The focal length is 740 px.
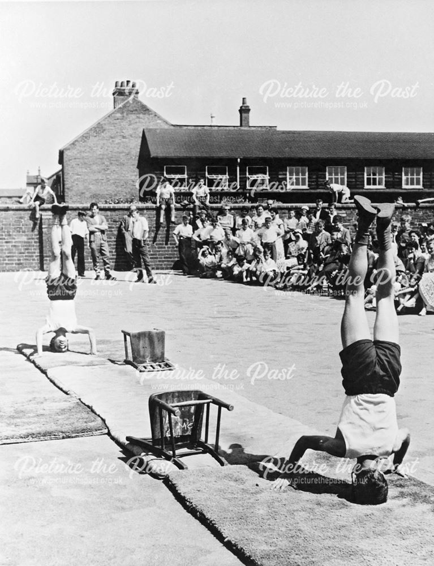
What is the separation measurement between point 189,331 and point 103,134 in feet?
119

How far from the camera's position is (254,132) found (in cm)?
4441

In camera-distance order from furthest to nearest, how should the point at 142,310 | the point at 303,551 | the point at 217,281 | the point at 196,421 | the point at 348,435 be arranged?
the point at 217,281, the point at 142,310, the point at 196,421, the point at 348,435, the point at 303,551

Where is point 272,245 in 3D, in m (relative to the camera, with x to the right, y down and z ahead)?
(1.48, -1.00, 19.81)

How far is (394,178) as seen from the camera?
4234cm

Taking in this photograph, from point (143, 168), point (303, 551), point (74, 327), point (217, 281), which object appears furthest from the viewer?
point (143, 168)

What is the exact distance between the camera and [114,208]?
85.9ft

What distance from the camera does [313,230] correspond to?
2025 centimetres

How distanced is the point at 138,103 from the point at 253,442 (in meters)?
43.1

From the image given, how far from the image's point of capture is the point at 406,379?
8227 millimetres

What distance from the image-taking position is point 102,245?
2342 cm

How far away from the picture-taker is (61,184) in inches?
1921

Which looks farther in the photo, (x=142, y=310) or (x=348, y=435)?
(x=142, y=310)

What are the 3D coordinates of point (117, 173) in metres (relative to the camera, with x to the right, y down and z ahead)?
(-6.24, -6.86, 46.62)

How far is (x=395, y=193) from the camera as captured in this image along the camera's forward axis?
133ft

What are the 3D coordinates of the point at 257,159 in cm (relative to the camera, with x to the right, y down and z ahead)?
(219, -672, 4062)

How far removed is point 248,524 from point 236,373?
4.48 m

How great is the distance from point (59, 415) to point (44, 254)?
19997 millimetres

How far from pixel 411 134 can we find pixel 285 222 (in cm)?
2651

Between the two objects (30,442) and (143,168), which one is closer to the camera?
(30,442)

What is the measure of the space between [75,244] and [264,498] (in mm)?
19383

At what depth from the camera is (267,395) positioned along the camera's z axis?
7.62 m

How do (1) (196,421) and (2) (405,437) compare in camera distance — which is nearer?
(2) (405,437)
